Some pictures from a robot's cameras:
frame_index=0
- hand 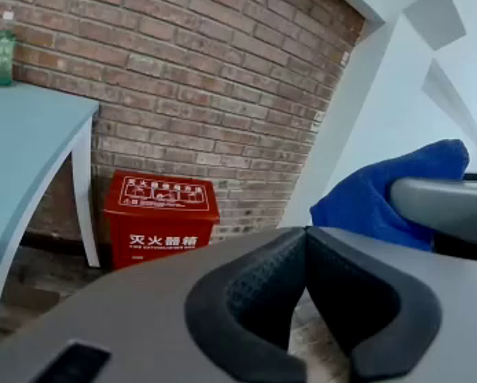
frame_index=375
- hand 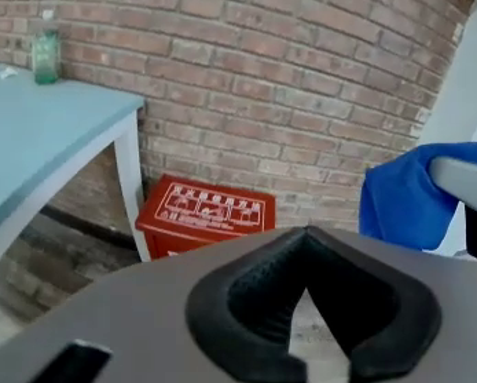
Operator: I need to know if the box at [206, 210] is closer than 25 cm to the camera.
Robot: no
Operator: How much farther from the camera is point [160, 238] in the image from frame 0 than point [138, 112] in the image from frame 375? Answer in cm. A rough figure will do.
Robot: 14 cm
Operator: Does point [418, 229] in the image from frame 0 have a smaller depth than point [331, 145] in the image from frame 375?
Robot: yes
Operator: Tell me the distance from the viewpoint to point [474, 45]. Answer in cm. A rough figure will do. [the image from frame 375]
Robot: around 25 cm
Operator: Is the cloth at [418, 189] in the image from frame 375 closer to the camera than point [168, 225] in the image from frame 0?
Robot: yes
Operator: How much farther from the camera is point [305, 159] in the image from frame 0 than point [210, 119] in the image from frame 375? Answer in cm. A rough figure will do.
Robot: 45 cm
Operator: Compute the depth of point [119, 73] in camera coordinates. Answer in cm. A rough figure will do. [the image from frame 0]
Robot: around 61 cm
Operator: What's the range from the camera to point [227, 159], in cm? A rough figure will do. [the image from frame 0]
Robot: around 92 cm
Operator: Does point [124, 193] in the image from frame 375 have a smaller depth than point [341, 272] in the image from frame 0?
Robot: no
